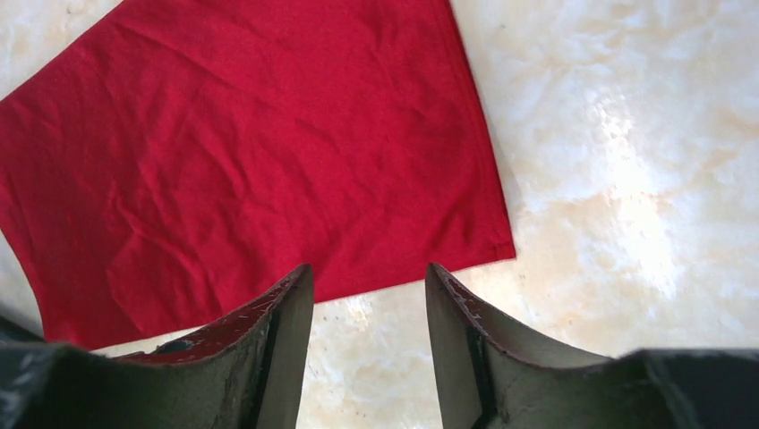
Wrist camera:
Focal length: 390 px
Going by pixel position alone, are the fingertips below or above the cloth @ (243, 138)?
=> Below.
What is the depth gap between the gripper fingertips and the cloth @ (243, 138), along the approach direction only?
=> 12.8 centimetres.
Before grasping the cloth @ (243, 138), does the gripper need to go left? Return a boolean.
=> True
